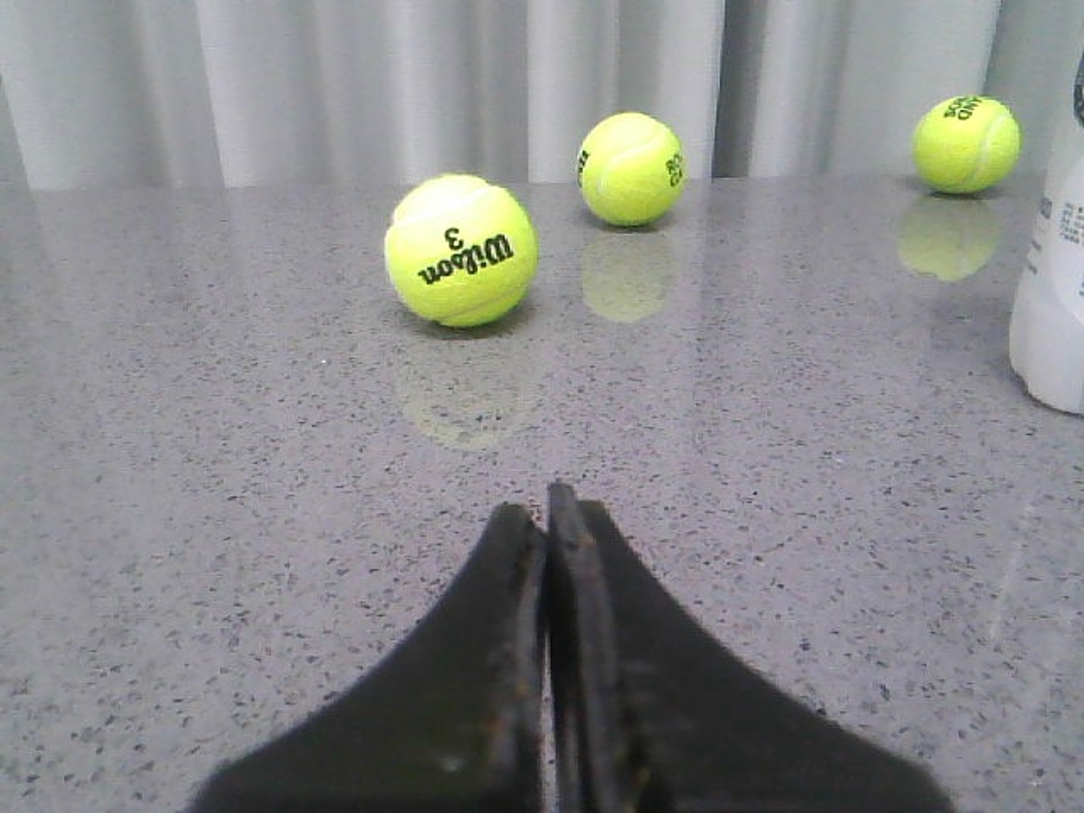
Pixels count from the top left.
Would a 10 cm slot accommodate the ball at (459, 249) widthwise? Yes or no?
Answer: yes
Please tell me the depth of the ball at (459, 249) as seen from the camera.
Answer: approx. 34.7 cm
